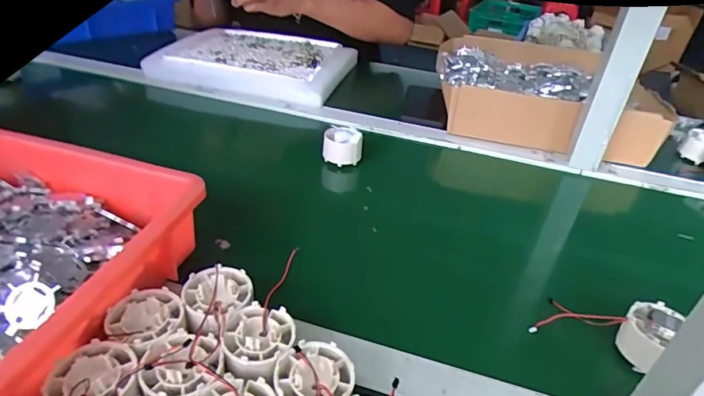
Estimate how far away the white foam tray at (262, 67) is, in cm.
85.1
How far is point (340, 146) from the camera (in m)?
0.59
